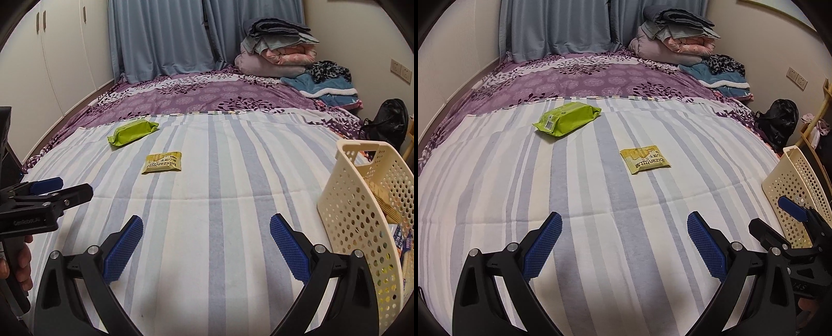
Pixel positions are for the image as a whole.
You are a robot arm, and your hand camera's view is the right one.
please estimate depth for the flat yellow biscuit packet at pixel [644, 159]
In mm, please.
252 mm
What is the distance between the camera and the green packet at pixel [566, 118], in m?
0.296 m
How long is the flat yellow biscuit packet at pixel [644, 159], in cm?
6.5 cm
